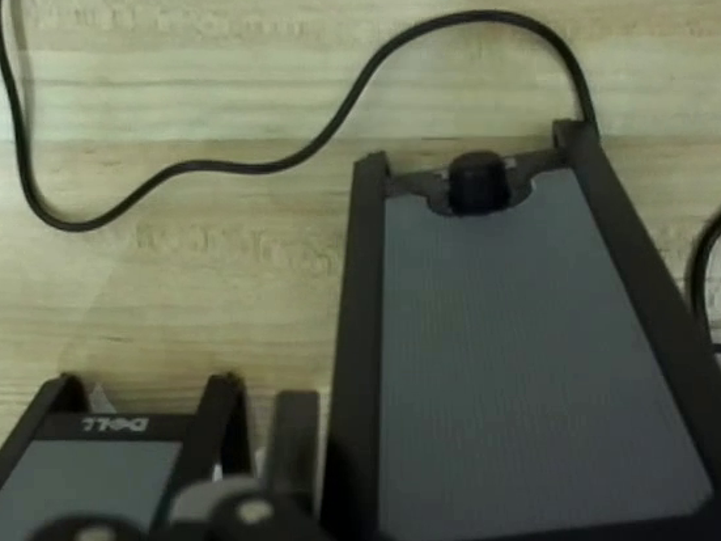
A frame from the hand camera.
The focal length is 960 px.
The surface at (520,387) or the surface at (705,245): which one is farther away from the camera?
The surface at (705,245).

I need to know which of the surface at (467,391) and the surface at (43,164) is farther from the camera.
The surface at (43,164).

The surface at (524,49) is how far from the camera?
10.6 inches.

